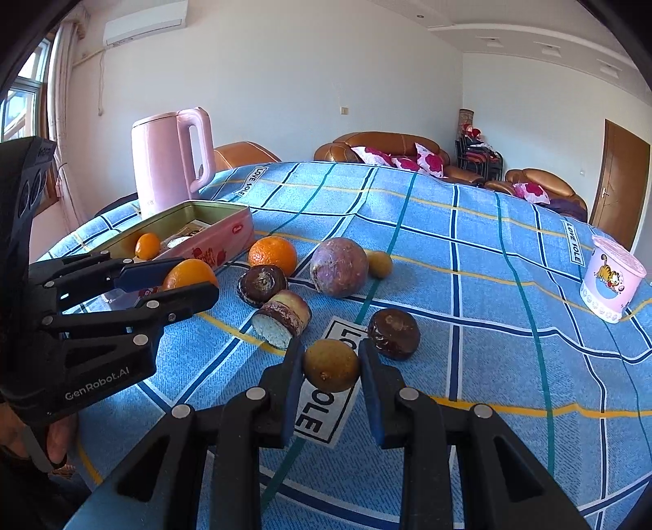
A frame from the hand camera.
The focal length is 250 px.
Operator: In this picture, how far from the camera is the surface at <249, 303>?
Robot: 19.6 centimeters
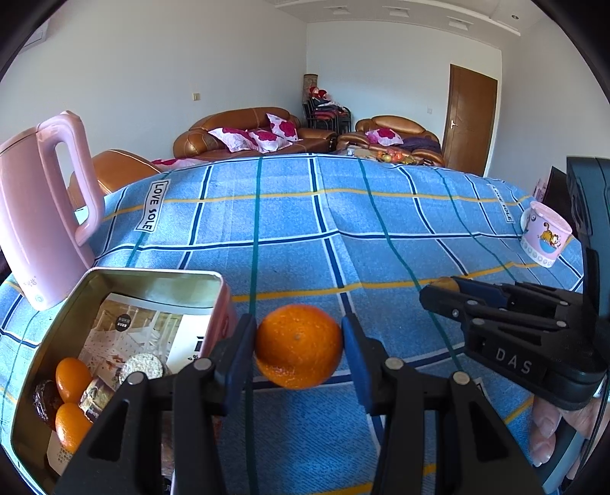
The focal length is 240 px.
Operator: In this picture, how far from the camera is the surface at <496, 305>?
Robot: 12.2 centimeters
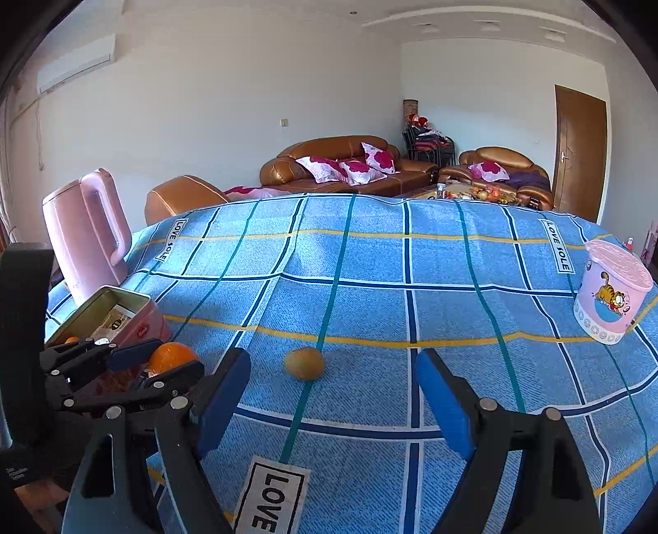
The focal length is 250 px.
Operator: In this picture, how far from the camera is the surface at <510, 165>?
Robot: 249.5 centimeters
